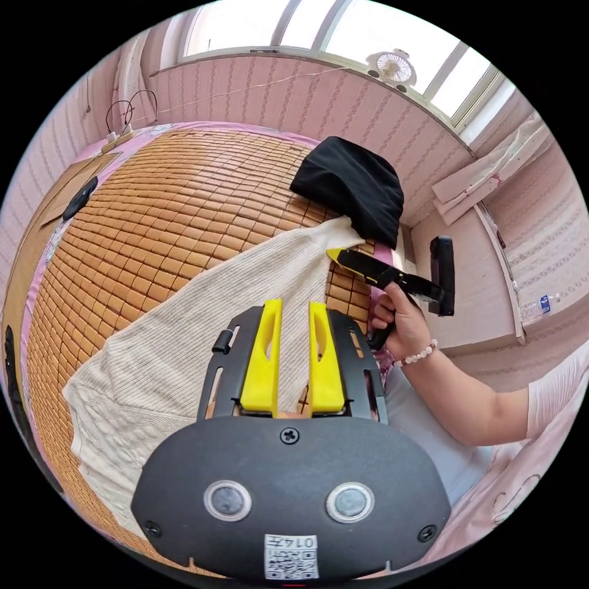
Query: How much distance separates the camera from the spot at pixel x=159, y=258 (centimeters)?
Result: 24.3 centimeters
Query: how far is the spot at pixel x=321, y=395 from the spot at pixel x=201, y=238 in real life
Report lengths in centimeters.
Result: 31.3 centimeters
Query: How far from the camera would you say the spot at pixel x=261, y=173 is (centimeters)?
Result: 35.6 centimeters
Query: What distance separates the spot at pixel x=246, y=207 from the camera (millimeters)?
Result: 311 millimeters
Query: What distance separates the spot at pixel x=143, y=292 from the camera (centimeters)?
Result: 22.0 centimeters
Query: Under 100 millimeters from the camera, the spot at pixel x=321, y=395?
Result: Yep
